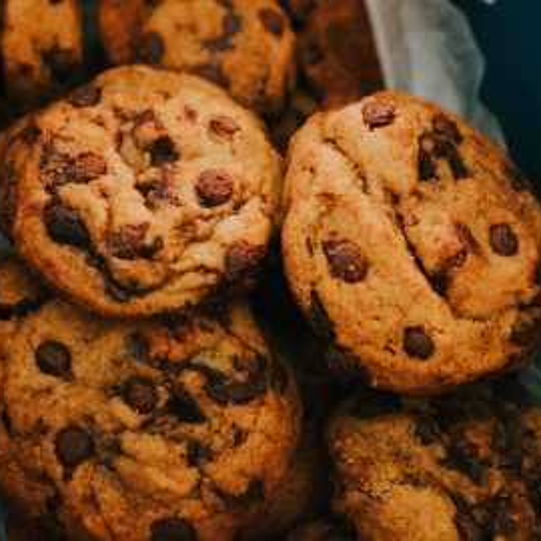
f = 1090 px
Question: Tell me the width of the round cookie at column 415, row 245 in the real world.
1. 2.8 inches
2. 4.4 inches
3. 1.8 inches
Answer: 1

Question: the depth at the round cookie at column 415, row 245?
1. 16.9 inches
2. 10.1 inches
Answer: 2

